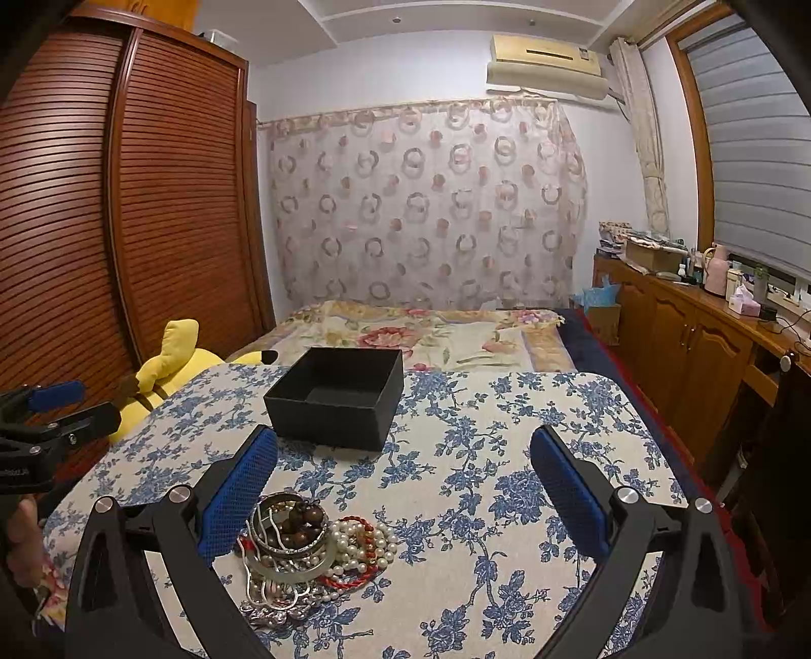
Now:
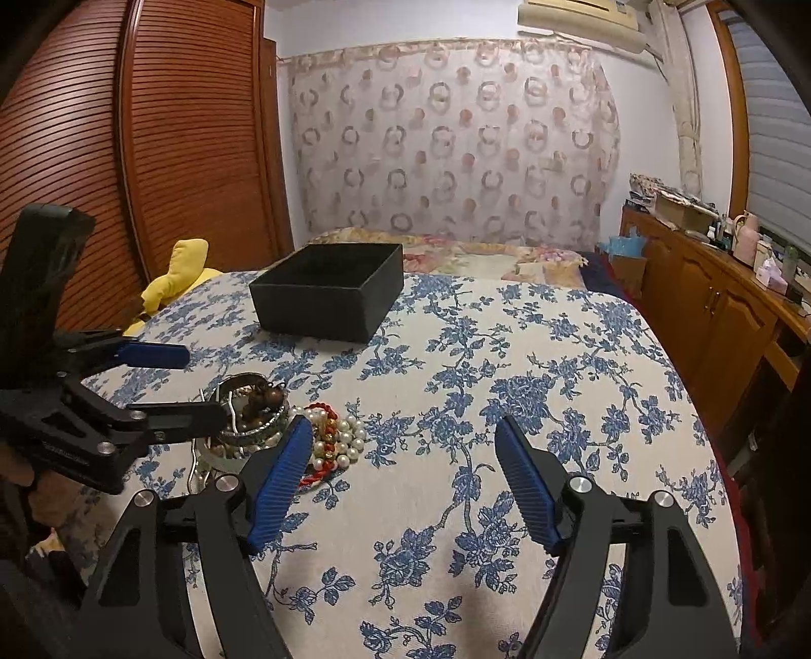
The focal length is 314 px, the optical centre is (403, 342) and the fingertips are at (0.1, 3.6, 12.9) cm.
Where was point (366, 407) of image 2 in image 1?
[391, 513]
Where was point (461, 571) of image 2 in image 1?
[491, 633]
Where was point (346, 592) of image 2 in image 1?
out of view
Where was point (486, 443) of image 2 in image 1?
[497, 535]
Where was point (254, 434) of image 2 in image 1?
[304, 550]
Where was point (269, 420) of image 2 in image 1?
[315, 538]
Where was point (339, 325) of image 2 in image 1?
[355, 437]
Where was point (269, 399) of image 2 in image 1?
[309, 517]
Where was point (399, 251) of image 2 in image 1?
[399, 360]
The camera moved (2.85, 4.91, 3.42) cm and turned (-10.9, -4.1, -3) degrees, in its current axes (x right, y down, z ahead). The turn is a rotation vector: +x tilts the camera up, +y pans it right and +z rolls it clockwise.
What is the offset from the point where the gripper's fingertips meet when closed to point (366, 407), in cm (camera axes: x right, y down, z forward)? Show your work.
In image 1: (391, 513)
Lens distortion: large, but it has little effect on this depth
Without the rotation = (391, 513) rotated by (10.9, 4.1, 3) degrees = (407, 442)
Disparity in x = 407 - 366 = 41 px
Pixels from centre = 407 - 403 = 4 px
Depth = (focal length × move right - pixels from centre × move ahead) / disparity = (314 × 2.85 - 4 × 3.42) / 41 = (894.9 - 13.68) / 41 = 881.22 / 41 = 21.5 cm
Right of the camera ≈ -2.6 cm
Down from the camera ≈ 4.6 cm
Offset = (right, down, depth) - fingertips = (-2.6, 4.6, 21.5) - (0.1, 3.6, 12.9) = (-2.7, 1.0, 8.6) cm
Between the fingers? no
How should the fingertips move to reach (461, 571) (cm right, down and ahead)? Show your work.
In image 1: (491, 633)
Lens distortion: too large to triangulate
Estimated depth ≈ 12.3 cm
Right of the camera ≈ 2.9 cm
Down from the camera ≈ 11.4 cm
Offset = (right, down, depth) - fingertips = (2.9, 11.4, 12.3) - (0.1, 3.6, 12.9) = (2.8, 7.8, -0.6) cm
Between the fingers? no
